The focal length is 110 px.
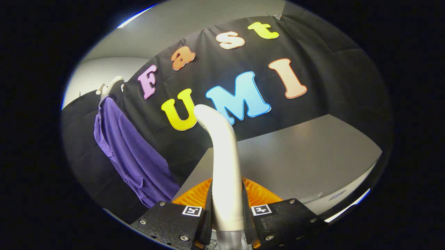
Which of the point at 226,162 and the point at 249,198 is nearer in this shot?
the point at 249,198

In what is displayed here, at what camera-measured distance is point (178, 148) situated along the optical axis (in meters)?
0.689

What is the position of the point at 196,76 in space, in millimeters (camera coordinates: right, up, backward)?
(-152, 316, -523)

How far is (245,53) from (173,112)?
544 mm

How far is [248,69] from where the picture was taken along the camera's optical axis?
0.463 meters

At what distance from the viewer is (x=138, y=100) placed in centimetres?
64.9

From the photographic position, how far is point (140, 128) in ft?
2.394

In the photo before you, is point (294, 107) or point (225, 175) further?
point (294, 107)

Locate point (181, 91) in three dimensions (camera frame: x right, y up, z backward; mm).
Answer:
(-246, 244, -564)

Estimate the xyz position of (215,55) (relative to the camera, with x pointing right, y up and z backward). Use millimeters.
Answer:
(-55, 437, -465)

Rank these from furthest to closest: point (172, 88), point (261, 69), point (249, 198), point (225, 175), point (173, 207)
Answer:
point (172, 88), point (261, 69), point (225, 175), point (249, 198), point (173, 207)

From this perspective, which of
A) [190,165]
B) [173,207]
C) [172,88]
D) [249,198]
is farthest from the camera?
[190,165]

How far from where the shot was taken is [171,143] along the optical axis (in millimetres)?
690

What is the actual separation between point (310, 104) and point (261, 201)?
59.2cm

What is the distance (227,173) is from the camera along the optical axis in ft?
0.363

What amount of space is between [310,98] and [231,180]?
1.951 feet

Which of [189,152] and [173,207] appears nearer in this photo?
[173,207]

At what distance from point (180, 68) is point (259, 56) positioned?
0.433 meters

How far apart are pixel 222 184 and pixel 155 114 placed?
0.737 metres

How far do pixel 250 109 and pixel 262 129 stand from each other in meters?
0.131

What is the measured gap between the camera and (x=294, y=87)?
17.58 inches

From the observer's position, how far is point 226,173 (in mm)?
111

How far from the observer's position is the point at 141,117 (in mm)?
691
